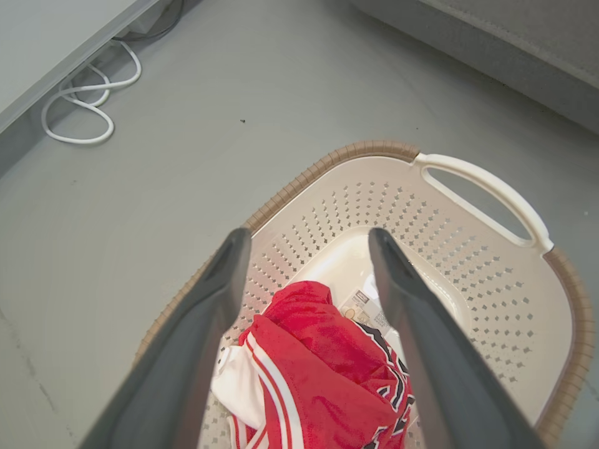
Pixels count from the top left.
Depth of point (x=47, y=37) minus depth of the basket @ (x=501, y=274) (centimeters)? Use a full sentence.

The range offset of point (x=47, y=37) beyond the basket @ (x=501, y=274) is 18.2 centimeters.

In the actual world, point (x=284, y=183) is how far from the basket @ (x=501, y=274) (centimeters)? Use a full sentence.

The distance separating point (x=284, y=183) and the basket @ (x=501, y=274) is roughly 28.0 centimeters.

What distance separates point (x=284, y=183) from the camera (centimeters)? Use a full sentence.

From the viewpoint of this photo, point (x=284, y=183) is 42.5 centimeters away.

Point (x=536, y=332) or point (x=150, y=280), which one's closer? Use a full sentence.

In this photo, of point (x=150, y=280) and point (x=536, y=332), the one closer to the camera is point (x=536, y=332).

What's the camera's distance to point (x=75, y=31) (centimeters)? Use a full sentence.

The camera is separated from point (x=75, y=31) by 45.0 centimeters.

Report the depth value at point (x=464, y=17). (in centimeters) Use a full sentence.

From the lens, point (x=464, y=17) is about 31.8 centimeters away.

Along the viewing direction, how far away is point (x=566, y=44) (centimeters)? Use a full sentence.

Seen from the camera, point (x=566, y=44) lies at a depth of 26.3 centimeters.

